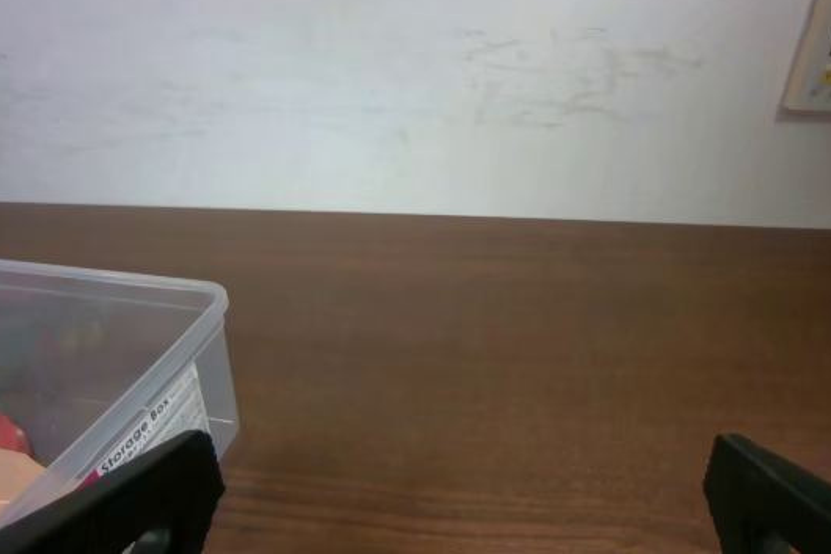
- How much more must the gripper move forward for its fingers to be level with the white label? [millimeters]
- Roughly 118 mm ahead of the tips.
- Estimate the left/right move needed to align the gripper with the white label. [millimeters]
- Estimate: 134 mm left.
